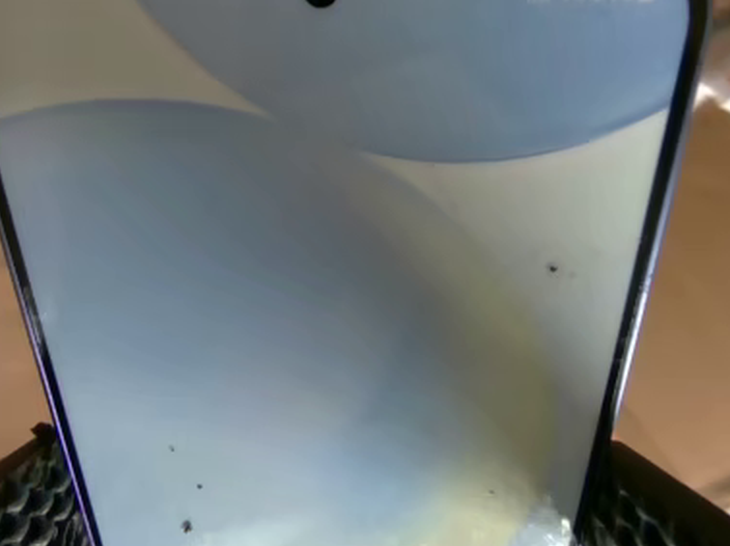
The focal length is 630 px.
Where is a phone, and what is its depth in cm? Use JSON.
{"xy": [331, 128], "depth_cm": 6.5}
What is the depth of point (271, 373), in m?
0.079
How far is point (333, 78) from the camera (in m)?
0.062
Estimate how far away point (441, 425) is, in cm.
8.3
